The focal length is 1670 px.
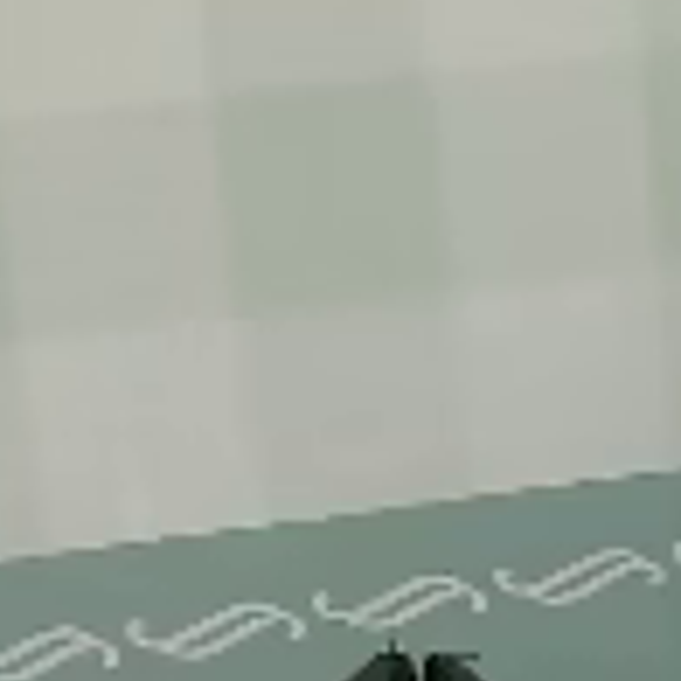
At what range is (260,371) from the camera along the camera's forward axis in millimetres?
313

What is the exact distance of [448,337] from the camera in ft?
1.03

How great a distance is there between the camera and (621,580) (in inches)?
12.72

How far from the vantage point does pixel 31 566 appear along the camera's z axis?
1.029 feet

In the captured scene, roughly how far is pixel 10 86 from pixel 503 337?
3.95 inches

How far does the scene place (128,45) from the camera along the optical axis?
12.02 inches

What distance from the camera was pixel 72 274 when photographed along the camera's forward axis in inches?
12.16

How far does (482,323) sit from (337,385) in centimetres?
3.0

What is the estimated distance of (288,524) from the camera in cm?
31.6

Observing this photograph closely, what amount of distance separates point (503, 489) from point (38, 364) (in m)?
0.09

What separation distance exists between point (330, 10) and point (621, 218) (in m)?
0.07

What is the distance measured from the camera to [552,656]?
32.3cm

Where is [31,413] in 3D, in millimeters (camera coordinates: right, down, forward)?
(-57, 14, 311)

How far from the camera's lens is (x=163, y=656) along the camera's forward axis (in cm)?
31.7

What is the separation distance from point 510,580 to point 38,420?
0.10m

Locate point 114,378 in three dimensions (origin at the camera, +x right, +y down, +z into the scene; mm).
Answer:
(-42, 7, 311)

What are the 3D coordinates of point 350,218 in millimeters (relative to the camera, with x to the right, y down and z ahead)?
(2, -22, 311)

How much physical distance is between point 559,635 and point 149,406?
0.299ft
